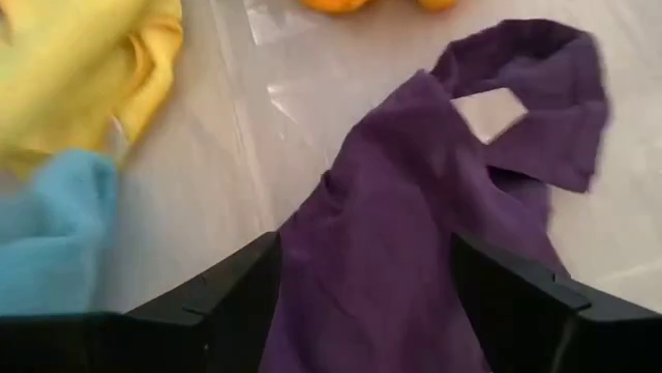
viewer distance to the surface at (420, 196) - 16.3 cm
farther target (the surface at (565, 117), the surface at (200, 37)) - the surface at (200, 37)
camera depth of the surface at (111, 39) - 19.2 cm
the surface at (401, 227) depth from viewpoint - 16.0 cm
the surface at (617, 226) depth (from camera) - 17.4 cm
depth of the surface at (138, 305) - 17.4 cm
